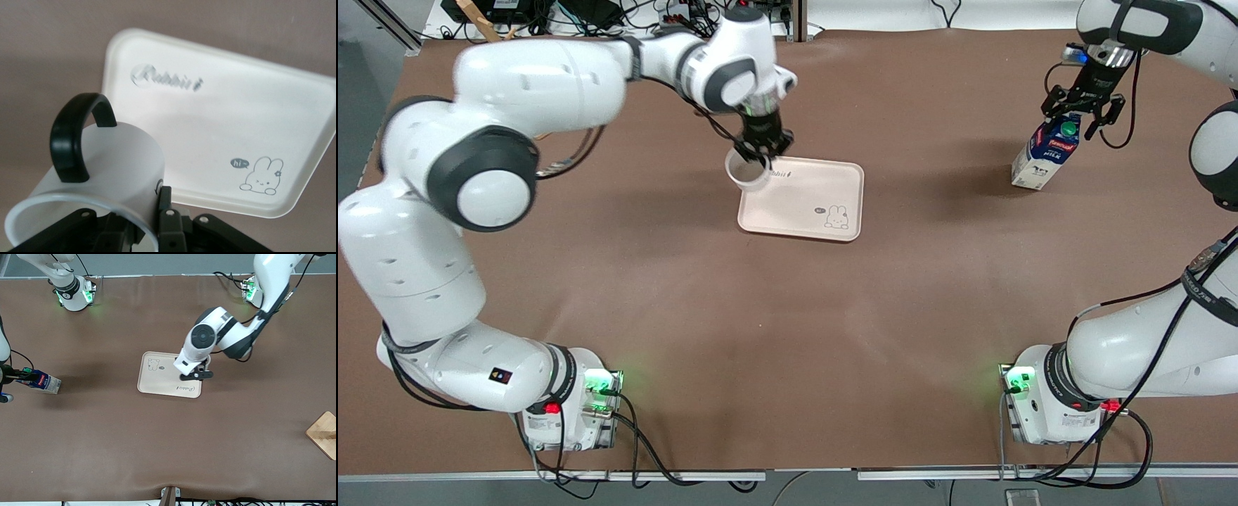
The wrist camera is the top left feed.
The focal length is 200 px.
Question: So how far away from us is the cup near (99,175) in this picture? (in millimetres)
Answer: 116

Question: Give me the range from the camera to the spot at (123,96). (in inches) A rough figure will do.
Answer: 10

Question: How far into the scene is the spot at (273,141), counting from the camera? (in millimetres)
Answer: 284

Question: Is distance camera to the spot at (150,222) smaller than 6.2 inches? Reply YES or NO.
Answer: YES

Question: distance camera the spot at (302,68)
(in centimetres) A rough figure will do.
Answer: 25

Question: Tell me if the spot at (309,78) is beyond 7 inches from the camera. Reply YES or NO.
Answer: YES

